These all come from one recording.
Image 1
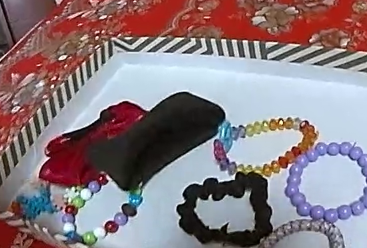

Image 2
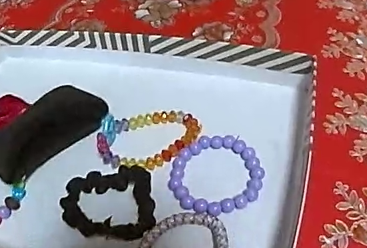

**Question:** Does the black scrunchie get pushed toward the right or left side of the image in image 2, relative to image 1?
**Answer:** left

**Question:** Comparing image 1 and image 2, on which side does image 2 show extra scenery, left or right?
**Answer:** right

